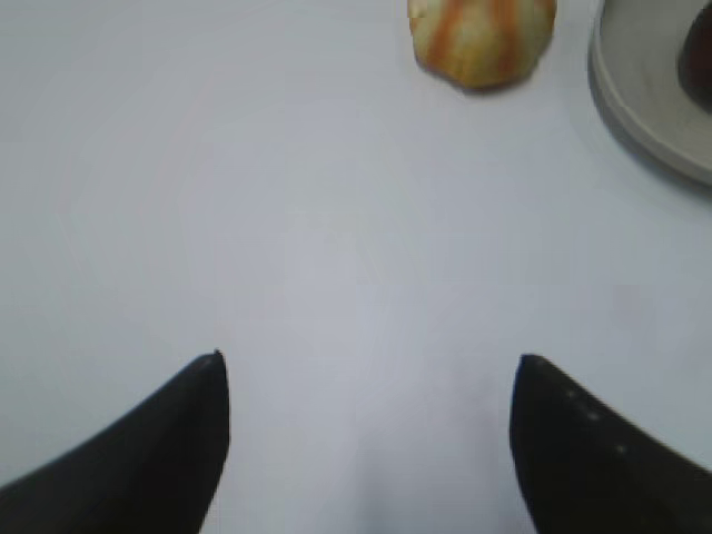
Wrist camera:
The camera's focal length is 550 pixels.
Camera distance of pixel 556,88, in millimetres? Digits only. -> 406
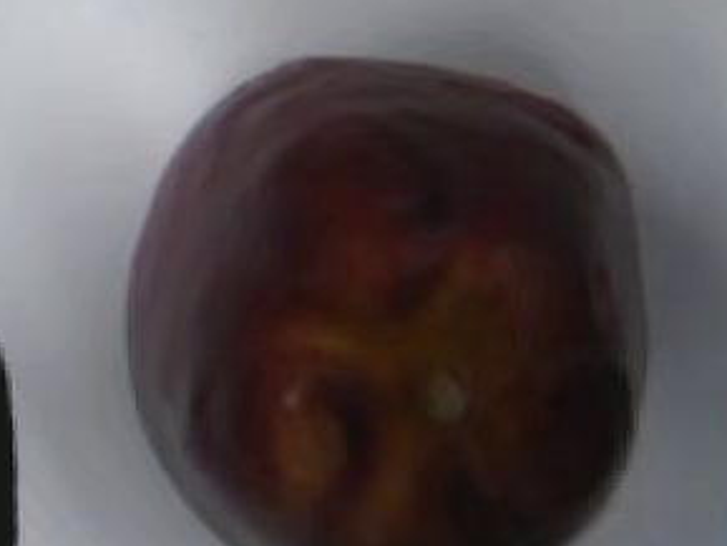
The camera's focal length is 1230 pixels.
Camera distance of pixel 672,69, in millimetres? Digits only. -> 219
